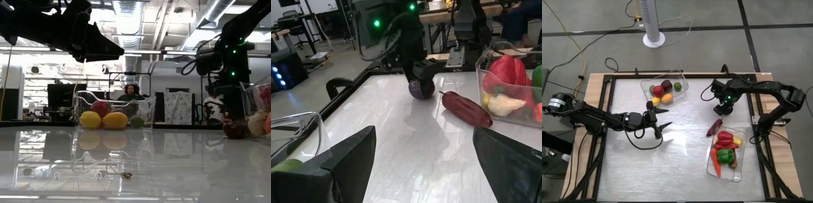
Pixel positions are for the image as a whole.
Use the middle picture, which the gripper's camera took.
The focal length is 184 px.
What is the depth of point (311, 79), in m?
3.028
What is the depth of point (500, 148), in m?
0.079
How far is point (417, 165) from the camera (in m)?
0.306
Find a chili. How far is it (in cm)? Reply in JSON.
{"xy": [467, 109], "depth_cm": 35.8}
